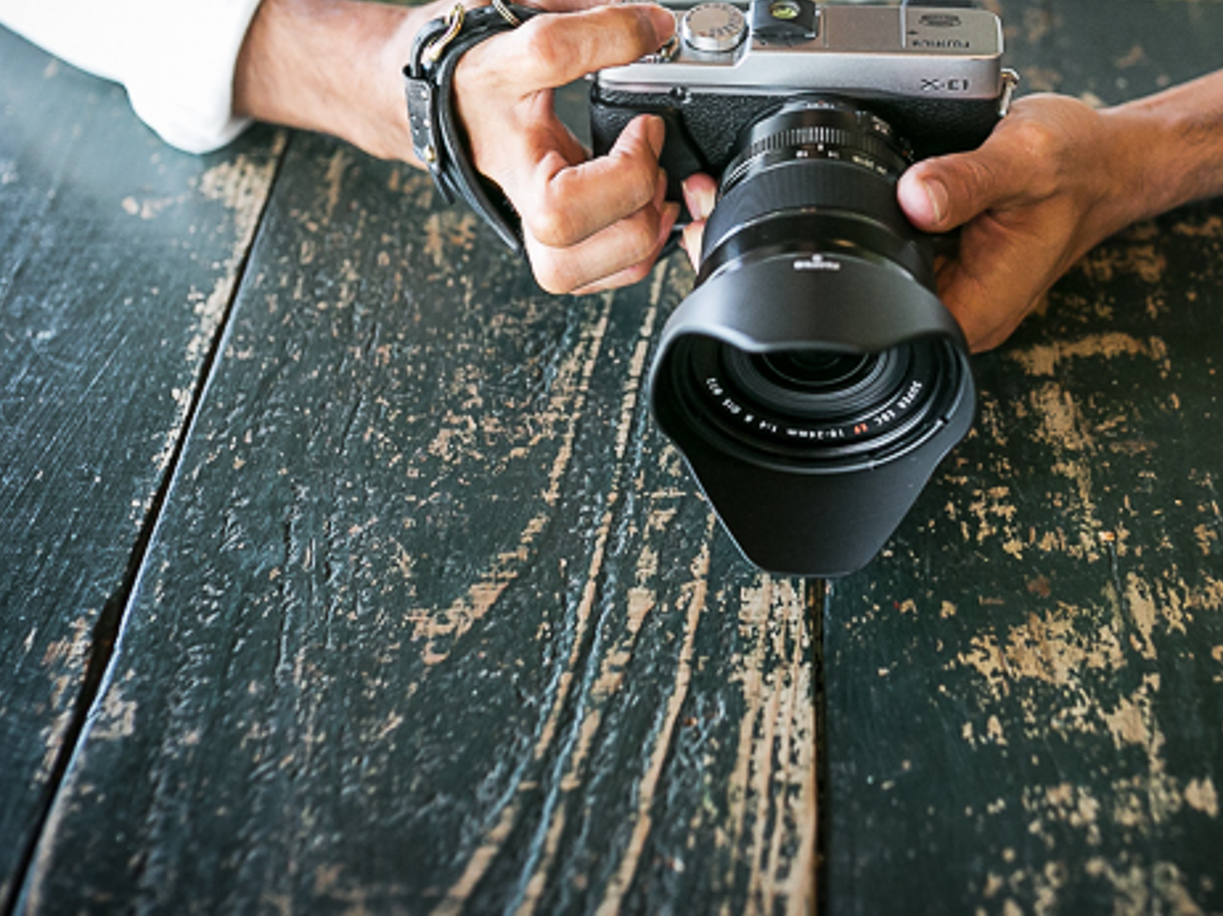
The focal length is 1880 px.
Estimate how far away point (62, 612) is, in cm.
52.3
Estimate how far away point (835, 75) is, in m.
0.567
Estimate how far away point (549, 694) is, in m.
0.506
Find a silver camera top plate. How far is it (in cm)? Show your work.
Location: (843, 59)
Edges: (599, 75), (1001, 43)
Span in the image = √((1001 - 599)² + (75 - 43)²) = 403 px
Physical span ≈ 12.2 cm
Depth = focal length × physical span / span in the image = 1880 × 12.2 / 403 = 56.9 cm
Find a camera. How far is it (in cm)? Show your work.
Location: (814, 263)
Edges: (808, 575), (814, 3)
Span in the image = √((814 - 808)² + (575 - 3)²) = 572 px
Physical span ≈ 16.4 cm
Depth = focal length × physical span / span in the image = 1880 × 16.4 / 572 = 53.9 cm
